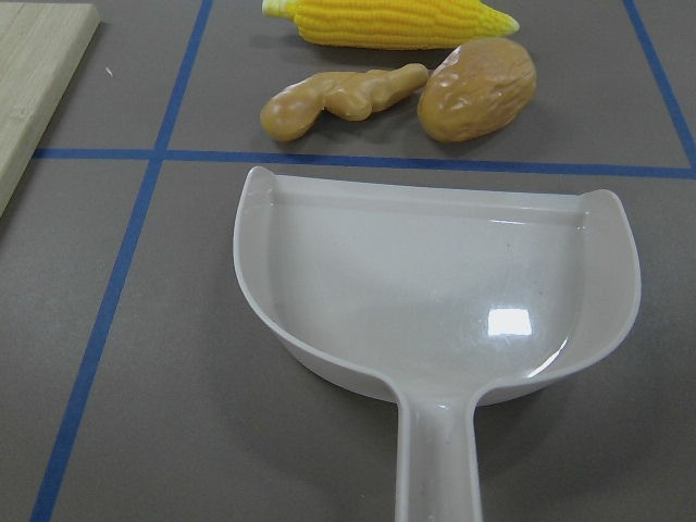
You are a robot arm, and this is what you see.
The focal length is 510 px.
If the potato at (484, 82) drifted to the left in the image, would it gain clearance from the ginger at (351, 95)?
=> No.
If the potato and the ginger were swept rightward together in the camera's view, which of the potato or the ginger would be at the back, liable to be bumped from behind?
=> The ginger.
